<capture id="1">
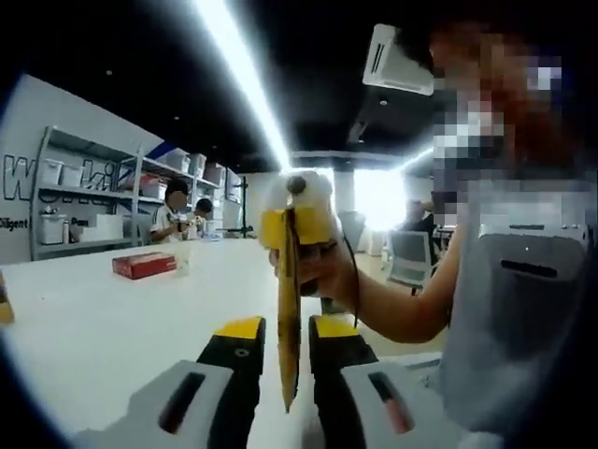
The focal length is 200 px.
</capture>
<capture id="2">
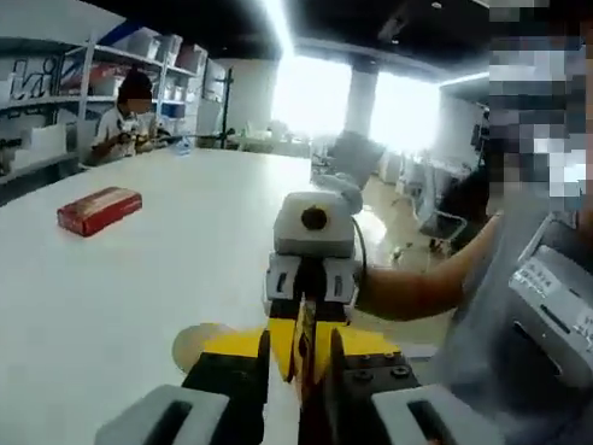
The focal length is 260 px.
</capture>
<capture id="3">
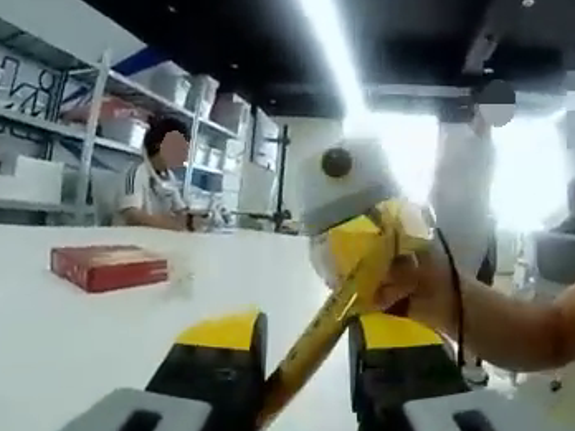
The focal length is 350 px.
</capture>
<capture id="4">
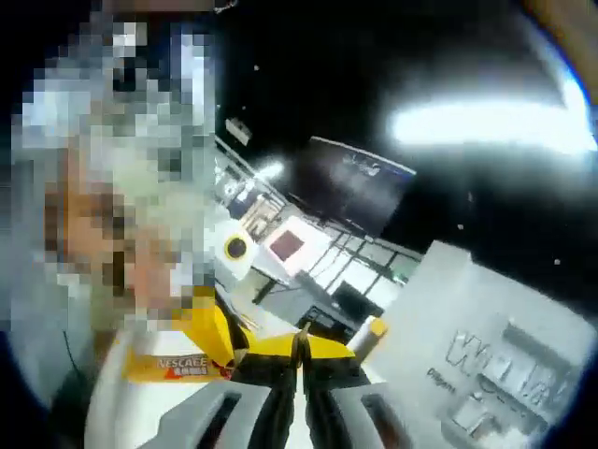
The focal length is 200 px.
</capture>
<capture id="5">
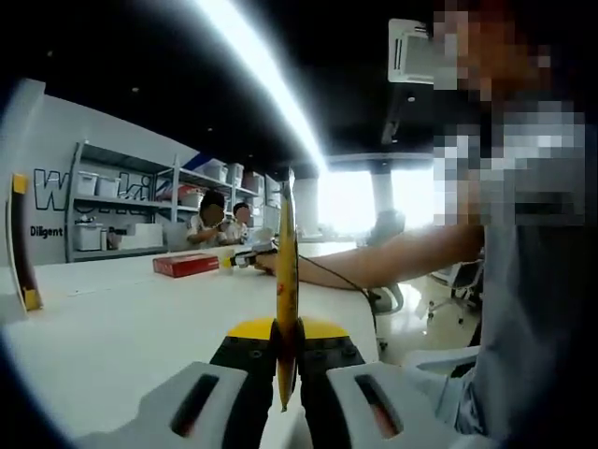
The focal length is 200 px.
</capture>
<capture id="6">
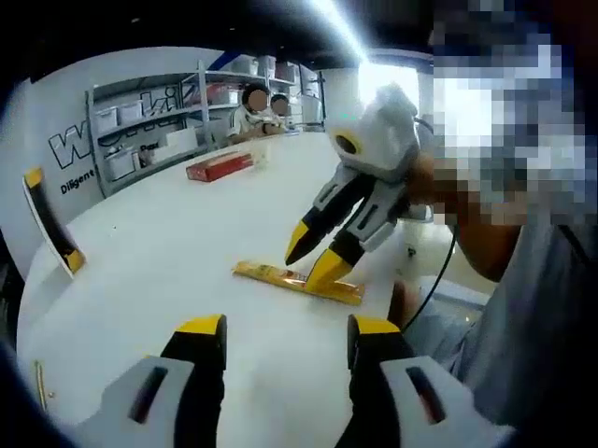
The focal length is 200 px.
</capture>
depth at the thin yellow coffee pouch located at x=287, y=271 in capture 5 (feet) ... 0.3
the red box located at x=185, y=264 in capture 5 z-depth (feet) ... 1.9
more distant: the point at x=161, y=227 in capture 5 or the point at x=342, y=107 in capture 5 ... point at x=342, y=107 in capture 5
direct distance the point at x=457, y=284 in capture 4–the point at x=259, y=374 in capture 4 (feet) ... 10.0
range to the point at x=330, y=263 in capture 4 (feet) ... 15.3
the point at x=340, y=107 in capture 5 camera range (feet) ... 8.8
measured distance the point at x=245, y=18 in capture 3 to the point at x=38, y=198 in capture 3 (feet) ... 8.5
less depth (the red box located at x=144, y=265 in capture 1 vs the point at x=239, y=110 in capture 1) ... red box located at x=144, y=265 in capture 1
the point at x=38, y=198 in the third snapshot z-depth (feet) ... 6.6
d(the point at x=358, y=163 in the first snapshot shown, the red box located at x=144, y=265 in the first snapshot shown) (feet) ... 16.0
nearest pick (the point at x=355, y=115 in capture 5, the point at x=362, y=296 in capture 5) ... point at x=362, y=296 in capture 5
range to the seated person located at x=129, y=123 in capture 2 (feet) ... 4.5
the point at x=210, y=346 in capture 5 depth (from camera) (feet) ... 0.7
